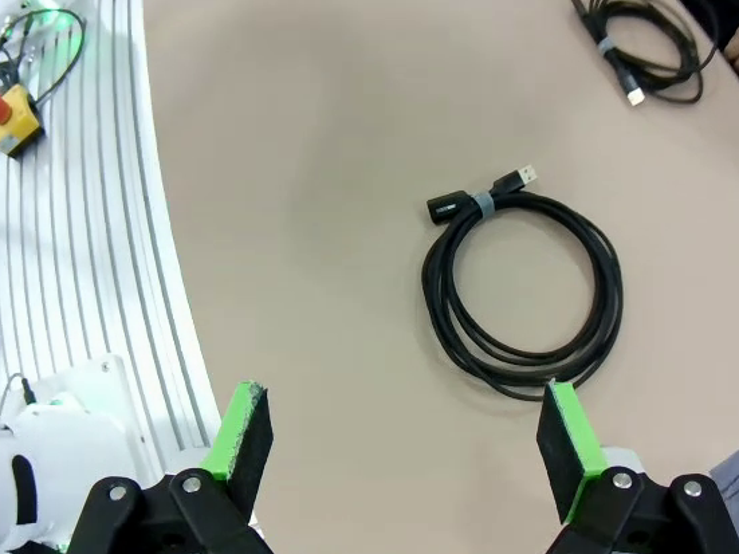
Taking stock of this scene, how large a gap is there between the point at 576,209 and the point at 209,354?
30.6cm

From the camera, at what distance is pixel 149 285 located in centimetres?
52.6

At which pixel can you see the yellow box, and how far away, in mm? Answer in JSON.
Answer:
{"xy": [6, 126], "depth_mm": 541}

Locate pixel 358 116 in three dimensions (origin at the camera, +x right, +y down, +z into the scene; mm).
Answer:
(-10, -135, 397)

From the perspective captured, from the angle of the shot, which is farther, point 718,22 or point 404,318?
point 718,22

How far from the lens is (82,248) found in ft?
1.789

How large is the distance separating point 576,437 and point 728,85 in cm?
50.4

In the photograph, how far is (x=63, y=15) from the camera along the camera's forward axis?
649 millimetres

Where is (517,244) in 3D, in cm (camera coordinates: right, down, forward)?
(11.2, -2.4, 36.0)

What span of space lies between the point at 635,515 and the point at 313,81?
411 mm

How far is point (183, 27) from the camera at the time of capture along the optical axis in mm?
443

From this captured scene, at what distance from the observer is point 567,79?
39.9 cm

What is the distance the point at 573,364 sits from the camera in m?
0.324

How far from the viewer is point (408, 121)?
39.3cm

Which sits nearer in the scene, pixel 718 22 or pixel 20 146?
pixel 718 22

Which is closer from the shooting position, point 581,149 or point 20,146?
point 581,149

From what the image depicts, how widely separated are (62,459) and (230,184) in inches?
11.60

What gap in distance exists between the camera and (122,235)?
0.545 metres
